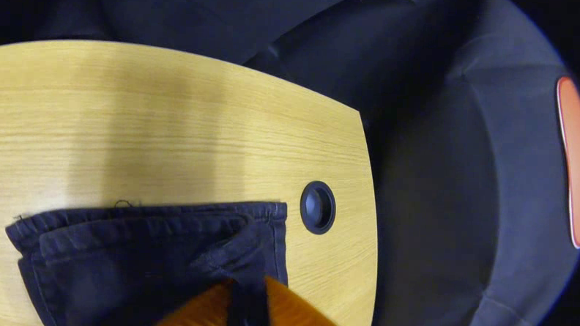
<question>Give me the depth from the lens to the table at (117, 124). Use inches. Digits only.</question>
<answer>5.1</answer>
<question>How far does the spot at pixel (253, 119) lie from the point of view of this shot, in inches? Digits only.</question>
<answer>8.8</answer>
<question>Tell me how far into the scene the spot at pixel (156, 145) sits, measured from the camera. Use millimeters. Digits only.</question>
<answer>149</answer>
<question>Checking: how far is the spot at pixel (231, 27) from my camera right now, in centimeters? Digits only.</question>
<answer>41.3</answer>
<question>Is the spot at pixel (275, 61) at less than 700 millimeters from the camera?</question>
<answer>Yes</answer>
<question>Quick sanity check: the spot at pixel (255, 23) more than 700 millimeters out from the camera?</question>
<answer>No</answer>
